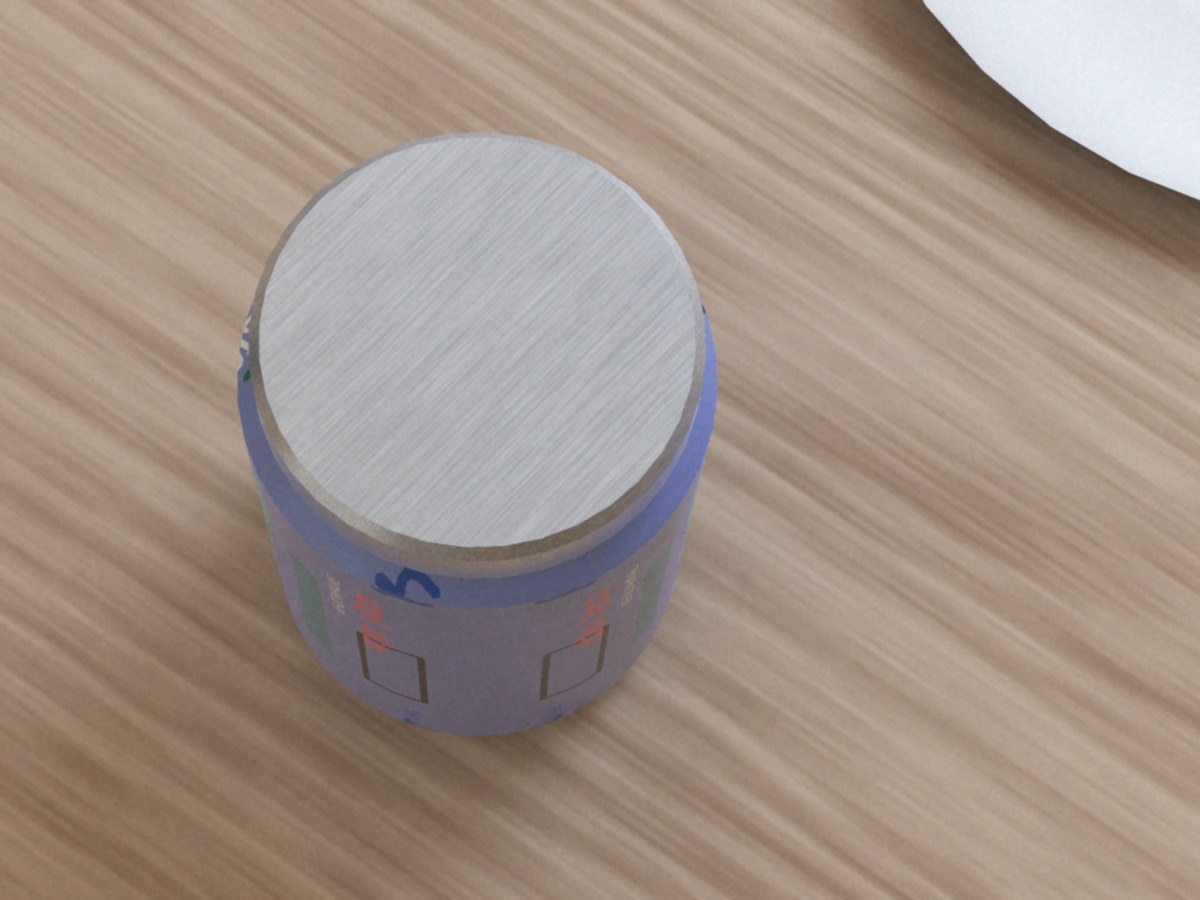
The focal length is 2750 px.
For this image, is point [352, 515] less than 20 cm away from the camera? Reply YES or NO. Answer: NO
What depth would a depth sensor at the camera report for the jar at [477, 427]? Tell me briefly. Answer: Depth: 47.3 cm.
What distance separates point [507, 129] from the camera? Tell me briefly. Answer: Around 63.5 cm.
Tell me how far into the scene point [459, 651] sits, measured from the camera. Tell me briefly. Answer: 51.4 cm.
which one closer to camera, point [580, 345] or point [124, 518]? Tell me briefly. Answer: Point [580, 345] is the nearer one.
